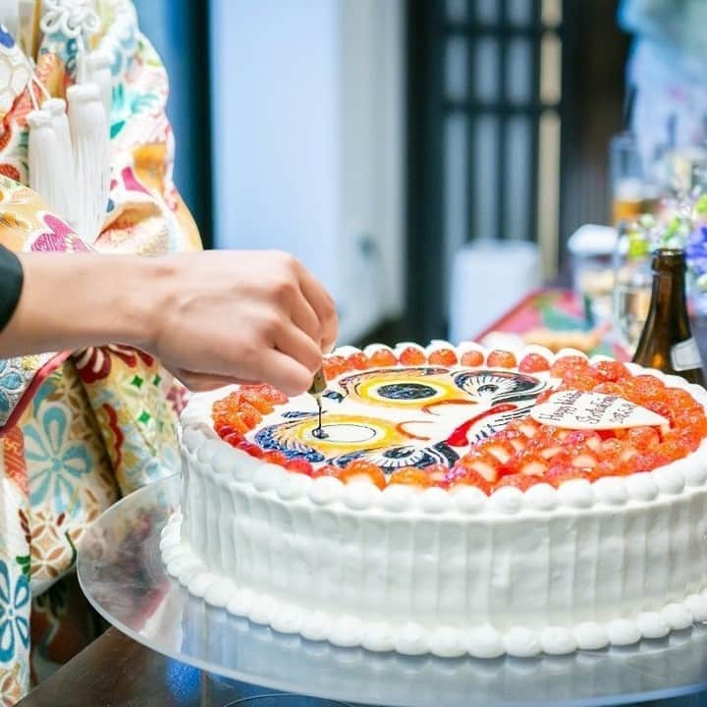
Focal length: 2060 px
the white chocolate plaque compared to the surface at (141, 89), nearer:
white chocolate plaque
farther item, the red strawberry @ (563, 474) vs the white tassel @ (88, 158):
white tassel
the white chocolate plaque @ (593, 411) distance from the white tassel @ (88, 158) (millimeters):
404
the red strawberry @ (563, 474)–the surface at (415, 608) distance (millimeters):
112
